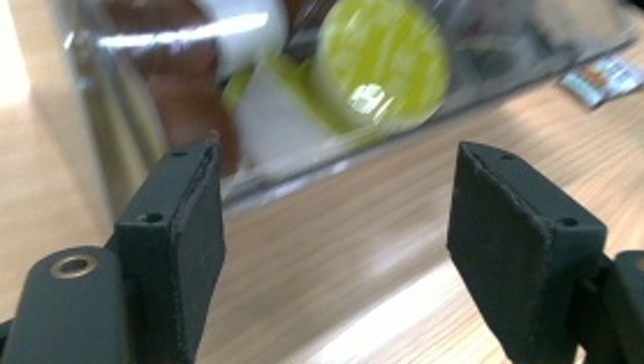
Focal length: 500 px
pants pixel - no pants in view
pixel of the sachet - (601, 82)
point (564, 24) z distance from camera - 28.4 cm
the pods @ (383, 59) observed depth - 18.6 cm
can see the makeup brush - no
